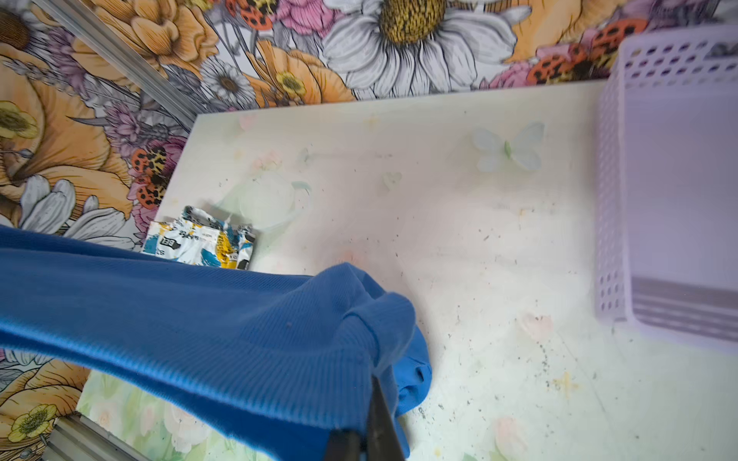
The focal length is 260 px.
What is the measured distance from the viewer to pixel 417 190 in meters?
0.440

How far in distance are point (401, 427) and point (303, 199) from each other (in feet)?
1.280

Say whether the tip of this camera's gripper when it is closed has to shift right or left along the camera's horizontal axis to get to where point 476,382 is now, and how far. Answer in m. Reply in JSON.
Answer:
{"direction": "right", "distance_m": 0.149}

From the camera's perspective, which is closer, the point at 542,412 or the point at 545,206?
the point at 542,412

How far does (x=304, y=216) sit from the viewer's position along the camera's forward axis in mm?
500

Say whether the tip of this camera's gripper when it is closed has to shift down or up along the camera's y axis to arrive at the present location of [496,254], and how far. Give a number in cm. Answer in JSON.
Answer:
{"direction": "up", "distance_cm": 3.5}

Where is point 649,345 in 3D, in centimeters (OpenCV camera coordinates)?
(32.7, 10.8, 29.3)

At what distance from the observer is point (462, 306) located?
36.6cm

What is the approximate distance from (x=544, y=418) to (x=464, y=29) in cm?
50.7

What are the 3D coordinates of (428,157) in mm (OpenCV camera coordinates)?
(116, -140, 451)

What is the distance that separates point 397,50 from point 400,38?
0.065ft

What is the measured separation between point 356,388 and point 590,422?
0.364m

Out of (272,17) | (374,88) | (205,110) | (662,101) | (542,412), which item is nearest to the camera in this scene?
(542,412)

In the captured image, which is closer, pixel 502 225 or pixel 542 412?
pixel 542 412

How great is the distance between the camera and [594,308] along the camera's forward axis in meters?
0.317

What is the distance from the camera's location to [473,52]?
16.56 inches

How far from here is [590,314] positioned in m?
0.318

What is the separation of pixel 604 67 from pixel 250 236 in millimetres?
647

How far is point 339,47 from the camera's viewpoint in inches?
18.24

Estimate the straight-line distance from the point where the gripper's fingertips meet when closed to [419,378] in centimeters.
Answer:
26.8

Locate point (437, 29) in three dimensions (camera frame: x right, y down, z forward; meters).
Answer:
(0.116, -0.310, 0.400)

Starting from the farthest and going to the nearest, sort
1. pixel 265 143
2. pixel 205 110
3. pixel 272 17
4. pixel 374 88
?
pixel 205 110 > pixel 265 143 > pixel 374 88 > pixel 272 17

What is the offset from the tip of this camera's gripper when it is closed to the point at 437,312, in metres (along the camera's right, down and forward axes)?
(0.109, 0.044, 0.279)

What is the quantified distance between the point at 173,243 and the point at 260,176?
218mm

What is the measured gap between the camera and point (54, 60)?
497 mm

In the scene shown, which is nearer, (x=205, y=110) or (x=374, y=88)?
(x=374, y=88)

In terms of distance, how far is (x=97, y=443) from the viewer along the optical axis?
49.6 centimetres
